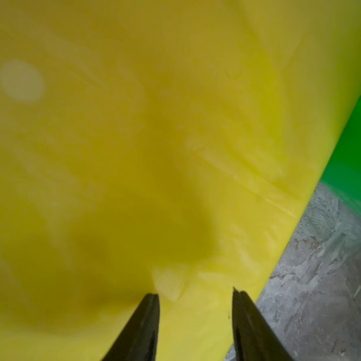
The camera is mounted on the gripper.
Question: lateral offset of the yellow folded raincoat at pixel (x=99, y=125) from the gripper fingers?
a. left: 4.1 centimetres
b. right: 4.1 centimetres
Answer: a.

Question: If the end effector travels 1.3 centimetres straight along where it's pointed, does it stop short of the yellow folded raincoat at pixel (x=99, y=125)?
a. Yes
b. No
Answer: a.

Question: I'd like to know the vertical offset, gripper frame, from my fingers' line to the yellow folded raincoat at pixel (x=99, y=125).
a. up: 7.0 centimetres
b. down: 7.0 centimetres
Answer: a.

